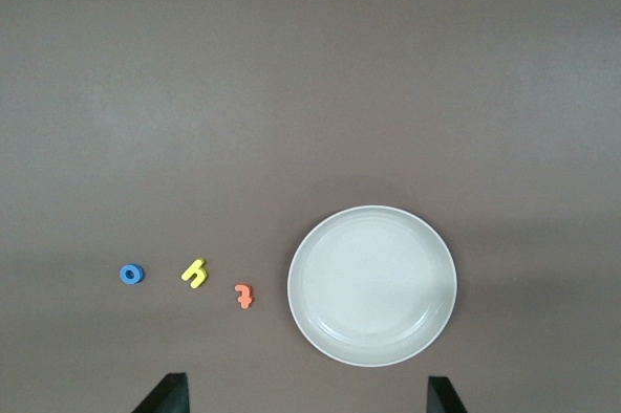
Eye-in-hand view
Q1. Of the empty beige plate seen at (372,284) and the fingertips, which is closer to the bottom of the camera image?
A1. The fingertips are nearer the bottom of the camera image than the empty beige plate seen at (372,284).

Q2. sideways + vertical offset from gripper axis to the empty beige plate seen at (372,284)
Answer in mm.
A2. The gripper should go 56 mm right and 36 mm down.

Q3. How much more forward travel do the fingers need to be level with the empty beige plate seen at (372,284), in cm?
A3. It's 33 cm.

